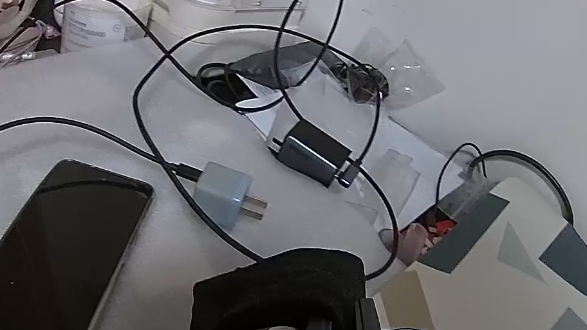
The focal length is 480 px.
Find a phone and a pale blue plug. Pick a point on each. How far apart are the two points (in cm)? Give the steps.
Phone: at (45, 273), depth ≈ 23.1 cm
Pale blue plug: at (226, 195), depth ≈ 30.5 cm
Offset across the image ≈ 10.3 cm
Depth offset = 30.5 − 23.1 = 7.4 cm
Straight-line distance = √(offset across the image² + depth offset²) = √(10.3² + 7.4²) = 12.7 cm
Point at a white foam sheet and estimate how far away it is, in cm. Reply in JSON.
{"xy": [19, 106], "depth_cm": 33.0}
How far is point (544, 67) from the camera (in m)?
0.471
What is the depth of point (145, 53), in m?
0.458
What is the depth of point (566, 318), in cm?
40.4
